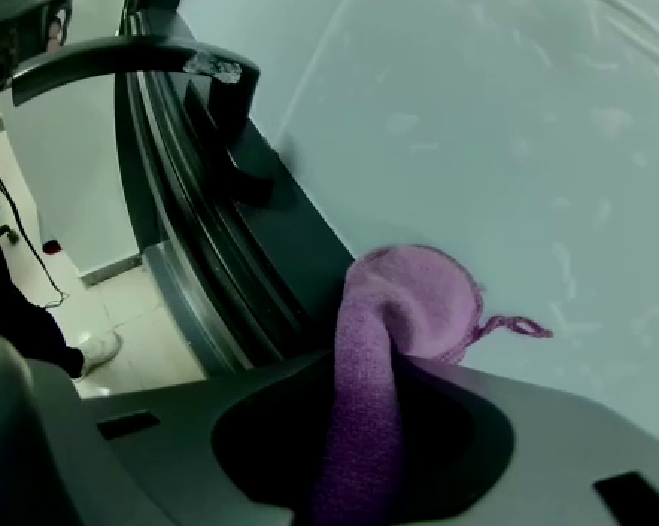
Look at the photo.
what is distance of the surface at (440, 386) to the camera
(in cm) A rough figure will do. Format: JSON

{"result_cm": 7}

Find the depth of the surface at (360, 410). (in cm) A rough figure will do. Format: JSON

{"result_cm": 8}

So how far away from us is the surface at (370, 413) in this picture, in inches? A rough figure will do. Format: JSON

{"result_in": 3}

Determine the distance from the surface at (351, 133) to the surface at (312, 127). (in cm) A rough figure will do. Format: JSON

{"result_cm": 3}

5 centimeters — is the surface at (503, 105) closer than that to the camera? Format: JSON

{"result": false}

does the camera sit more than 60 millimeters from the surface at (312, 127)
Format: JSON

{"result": true}

